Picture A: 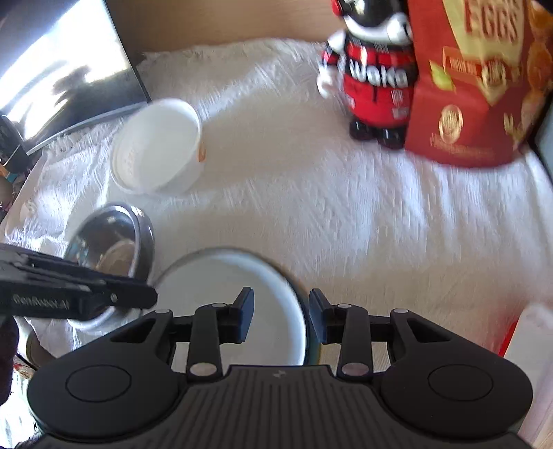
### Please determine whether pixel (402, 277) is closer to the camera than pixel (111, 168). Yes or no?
Yes.

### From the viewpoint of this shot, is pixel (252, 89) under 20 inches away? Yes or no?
Yes.

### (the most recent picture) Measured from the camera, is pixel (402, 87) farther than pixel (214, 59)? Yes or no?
No.

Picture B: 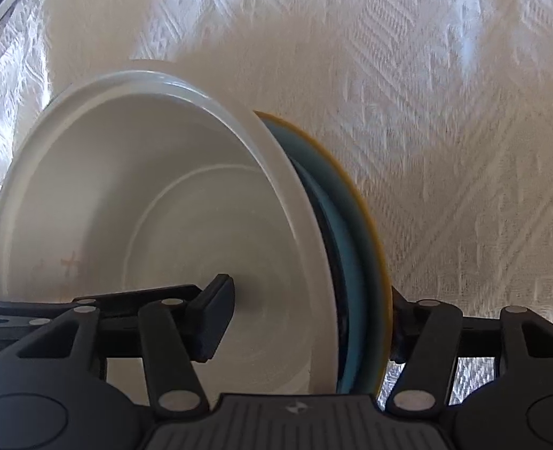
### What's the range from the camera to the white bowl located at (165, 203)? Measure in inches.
5.9 inches.

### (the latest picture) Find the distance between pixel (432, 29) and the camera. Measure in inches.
7.1 inches.

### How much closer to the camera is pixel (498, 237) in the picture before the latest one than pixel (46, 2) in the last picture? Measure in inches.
4.6 inches.

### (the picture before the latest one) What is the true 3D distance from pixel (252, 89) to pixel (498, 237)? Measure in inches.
15.9 inches.

